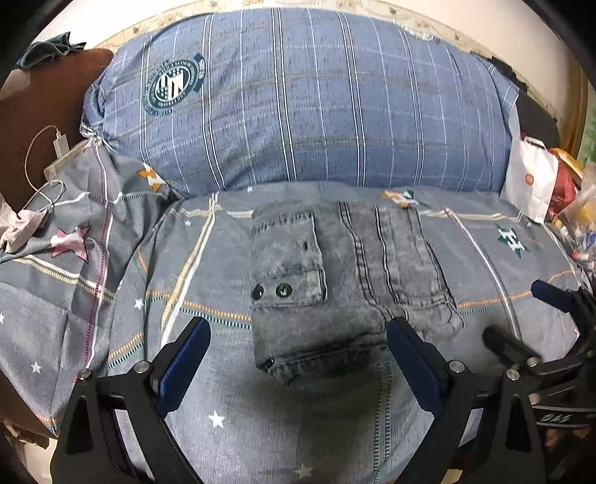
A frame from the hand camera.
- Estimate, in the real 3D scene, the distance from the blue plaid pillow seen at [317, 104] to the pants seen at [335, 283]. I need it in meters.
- 0.391 meters
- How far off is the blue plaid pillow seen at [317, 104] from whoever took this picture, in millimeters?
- 403 millimeters
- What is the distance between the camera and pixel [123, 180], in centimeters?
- 33.0 centimeters
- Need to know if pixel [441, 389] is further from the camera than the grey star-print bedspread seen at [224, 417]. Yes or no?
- no
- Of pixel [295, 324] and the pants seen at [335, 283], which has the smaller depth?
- pixel [295, 324]
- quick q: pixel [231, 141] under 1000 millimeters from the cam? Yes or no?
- yes
